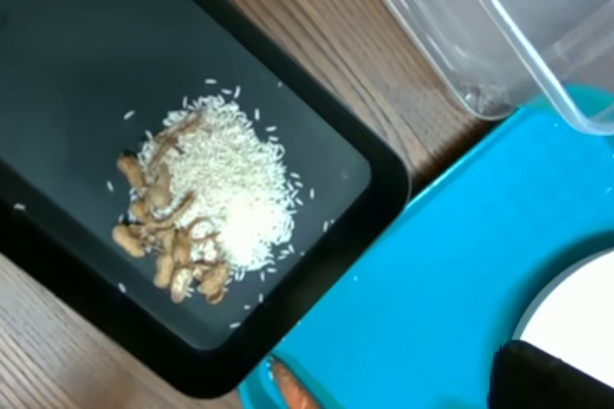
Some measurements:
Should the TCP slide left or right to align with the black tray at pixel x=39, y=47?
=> Left
